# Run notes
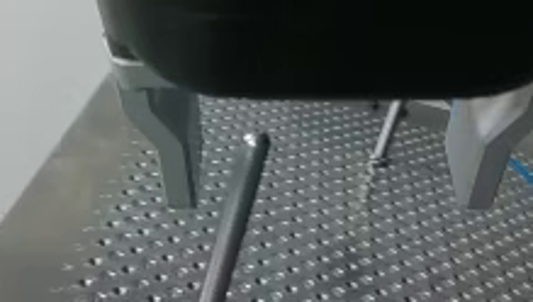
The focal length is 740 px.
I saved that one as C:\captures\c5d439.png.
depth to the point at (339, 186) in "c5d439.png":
595 millimeters
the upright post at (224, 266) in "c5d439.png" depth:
317 millimeters
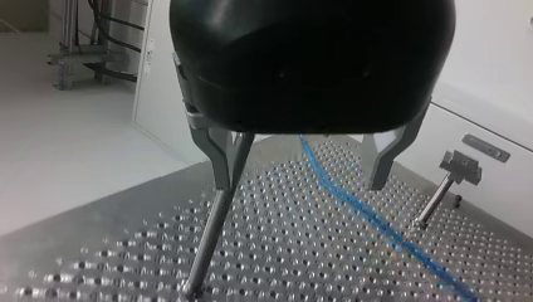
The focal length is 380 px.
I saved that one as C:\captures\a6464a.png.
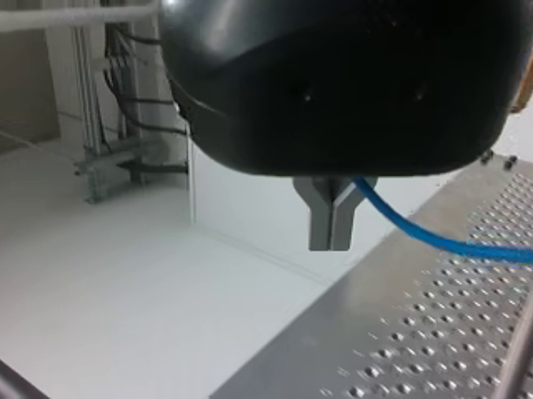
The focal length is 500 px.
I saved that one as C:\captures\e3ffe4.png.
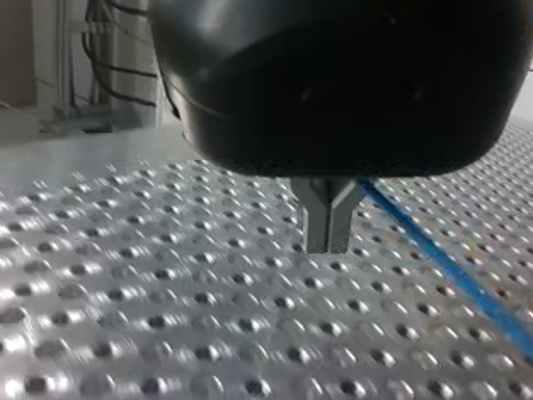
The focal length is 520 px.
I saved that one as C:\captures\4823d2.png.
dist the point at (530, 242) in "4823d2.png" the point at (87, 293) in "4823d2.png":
224 millimeters
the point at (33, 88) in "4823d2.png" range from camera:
2509 millimeters
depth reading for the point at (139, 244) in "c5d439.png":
465 millimeters
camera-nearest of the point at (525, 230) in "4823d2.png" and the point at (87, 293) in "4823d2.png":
The point at (87, 293) in "4823d2.png"
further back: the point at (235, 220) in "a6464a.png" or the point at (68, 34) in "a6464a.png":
The point at (68, 34) in "a6464a.png"
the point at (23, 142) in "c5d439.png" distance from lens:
1395 millimeters
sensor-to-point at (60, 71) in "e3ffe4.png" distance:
2356 millimeters
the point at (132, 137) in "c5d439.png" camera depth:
579 millimeters
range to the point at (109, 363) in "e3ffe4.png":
1197 millimeters
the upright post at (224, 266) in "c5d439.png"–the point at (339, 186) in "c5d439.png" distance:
288 millimeters
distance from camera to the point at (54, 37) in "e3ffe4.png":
2294 millimeters
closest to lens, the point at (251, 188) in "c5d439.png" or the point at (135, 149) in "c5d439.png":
The point at (251, 188) in "c5d439.png"
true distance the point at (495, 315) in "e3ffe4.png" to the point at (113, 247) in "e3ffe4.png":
1470 millimeters
